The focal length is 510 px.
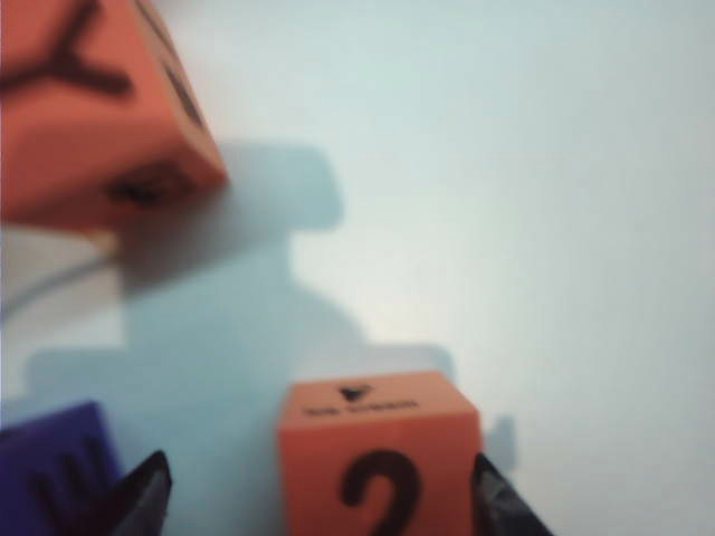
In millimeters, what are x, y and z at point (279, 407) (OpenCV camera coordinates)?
(-29, 45, 168)

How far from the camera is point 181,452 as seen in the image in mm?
166

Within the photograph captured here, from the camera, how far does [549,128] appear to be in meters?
0.17

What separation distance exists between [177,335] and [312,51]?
0.332 ft

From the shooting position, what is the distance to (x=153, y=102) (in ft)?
0.37

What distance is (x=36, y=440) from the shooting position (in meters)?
0.13

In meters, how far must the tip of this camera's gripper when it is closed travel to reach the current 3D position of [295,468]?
0.03

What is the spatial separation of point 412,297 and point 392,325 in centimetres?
1.1

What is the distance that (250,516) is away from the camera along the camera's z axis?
0.552 ft

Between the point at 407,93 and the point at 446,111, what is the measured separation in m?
0.01

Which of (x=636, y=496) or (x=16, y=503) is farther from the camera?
(x=636, y=496)

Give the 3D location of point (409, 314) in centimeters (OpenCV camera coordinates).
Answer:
(1.4, 1.5, 16.9)

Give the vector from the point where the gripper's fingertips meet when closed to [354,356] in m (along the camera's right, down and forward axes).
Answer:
(0.005, -0.009, 0.074)

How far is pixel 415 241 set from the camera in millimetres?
168

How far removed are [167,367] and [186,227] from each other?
46 mm

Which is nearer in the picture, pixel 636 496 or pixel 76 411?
pixel 76 411

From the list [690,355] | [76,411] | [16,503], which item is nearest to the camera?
[16,503]

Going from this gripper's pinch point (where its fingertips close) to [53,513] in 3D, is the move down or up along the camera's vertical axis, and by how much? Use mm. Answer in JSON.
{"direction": "down", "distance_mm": 23}

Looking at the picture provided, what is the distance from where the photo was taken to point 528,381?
17.2cm

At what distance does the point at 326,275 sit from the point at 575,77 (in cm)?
10.5

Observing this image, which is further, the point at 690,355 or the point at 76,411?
the point at 690,355

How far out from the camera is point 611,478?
0.574 feet

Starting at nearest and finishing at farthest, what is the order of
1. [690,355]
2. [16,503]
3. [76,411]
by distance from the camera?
[16,503] < [76,411] < [690,355]

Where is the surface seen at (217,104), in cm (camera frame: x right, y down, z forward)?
(-4.8, -5.2, 16.2)

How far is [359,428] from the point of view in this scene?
0.12 metres

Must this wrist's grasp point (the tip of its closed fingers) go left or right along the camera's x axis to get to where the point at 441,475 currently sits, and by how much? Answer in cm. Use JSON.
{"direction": "right", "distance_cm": 2.7}

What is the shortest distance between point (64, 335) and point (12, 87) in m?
0.08
